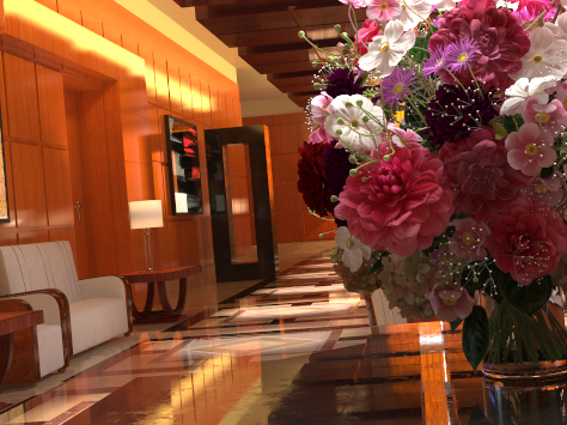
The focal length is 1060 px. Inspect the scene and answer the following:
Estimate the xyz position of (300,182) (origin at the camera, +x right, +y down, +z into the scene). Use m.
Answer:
(0.03, -0.05, 1.61)

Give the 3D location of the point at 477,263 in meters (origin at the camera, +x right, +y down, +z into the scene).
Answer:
(0.25, 0.06, 1.33)

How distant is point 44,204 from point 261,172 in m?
7.33

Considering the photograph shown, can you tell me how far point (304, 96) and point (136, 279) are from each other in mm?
10602

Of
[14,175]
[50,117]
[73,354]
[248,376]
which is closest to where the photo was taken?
[248,376]

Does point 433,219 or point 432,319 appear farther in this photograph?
point 432,319

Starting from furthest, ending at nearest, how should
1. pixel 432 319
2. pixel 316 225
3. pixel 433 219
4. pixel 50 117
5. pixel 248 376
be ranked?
pixel 316 225, pixel 50 117, pixel 432 319, pixel 248 376, pixel 433 219

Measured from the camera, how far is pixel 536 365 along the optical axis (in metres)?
1.51

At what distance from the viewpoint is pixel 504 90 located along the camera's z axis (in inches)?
53.4

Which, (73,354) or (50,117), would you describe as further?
(50,117)

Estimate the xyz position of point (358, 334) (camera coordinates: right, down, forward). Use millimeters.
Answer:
(159, 259, 2242)

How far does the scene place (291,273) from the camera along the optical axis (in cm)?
1820

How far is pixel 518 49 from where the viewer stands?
134 centimetres

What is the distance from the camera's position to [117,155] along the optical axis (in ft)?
41.0

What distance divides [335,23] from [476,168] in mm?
11802

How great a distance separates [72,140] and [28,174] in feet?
8.46

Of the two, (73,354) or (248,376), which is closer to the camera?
(248,376)

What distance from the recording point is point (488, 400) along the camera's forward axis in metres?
1.39

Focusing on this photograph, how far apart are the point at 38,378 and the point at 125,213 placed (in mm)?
5516

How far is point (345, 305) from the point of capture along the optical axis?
1121 cm

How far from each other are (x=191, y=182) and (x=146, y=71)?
2589mm

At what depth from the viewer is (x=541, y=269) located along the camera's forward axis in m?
1.35

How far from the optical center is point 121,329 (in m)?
9.53
